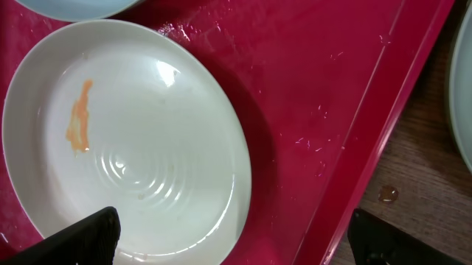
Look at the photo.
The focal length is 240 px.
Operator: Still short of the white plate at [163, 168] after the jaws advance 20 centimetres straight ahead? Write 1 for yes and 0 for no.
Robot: 0
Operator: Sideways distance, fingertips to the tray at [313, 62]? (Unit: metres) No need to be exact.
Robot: From here, 0.04 metres right.
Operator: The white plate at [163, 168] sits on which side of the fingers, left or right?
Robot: Easy: left.
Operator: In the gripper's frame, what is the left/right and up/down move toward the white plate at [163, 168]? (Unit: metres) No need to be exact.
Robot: You'd move 0.05 metres left and 0.02 metres down.
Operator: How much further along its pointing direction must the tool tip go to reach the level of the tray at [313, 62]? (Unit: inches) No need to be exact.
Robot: About 3 inches along the axis.
